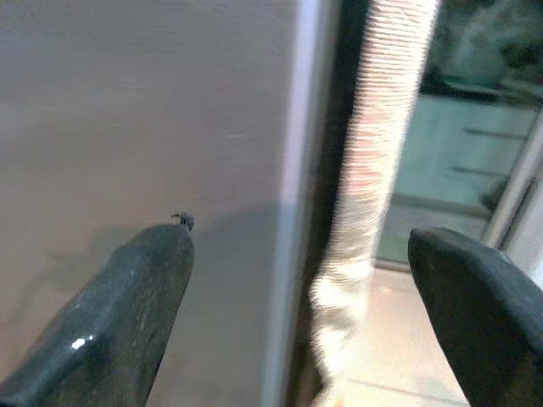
(1) Tell me how far into the scene pixel [147, 268] sits, measured from the camera. A rough figure will do.
Solution: I'd say 0.07 m.
(2) From pixel [170, 292], how far is pixel [384, 115]? A rough figure will do.
Solution: Somewhere around 0.08 m.
(3) What's the z-distance of pixel [265, 15] from the camera? A rough figure will do.
Solution: Approximately 0.10 m.
(4) How much distance separates the camera from pixel [181, 24]? A rough figure will do.
Solution: Looks like 0.10 m.
